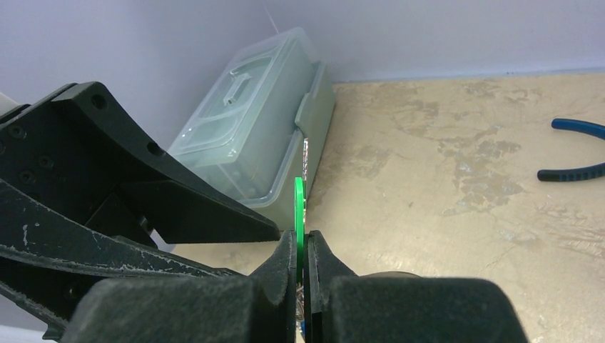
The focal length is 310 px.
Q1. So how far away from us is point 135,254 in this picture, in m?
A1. Roughly 0.122 m.

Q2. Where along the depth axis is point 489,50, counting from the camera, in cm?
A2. Roughly 62.2 cm.

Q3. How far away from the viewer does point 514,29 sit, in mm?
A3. Roughly 571 mm.

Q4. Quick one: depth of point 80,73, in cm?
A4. Roughly 56.1 cm.

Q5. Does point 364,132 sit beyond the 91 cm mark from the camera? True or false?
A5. False.

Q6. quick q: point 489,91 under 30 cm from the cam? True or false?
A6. False.

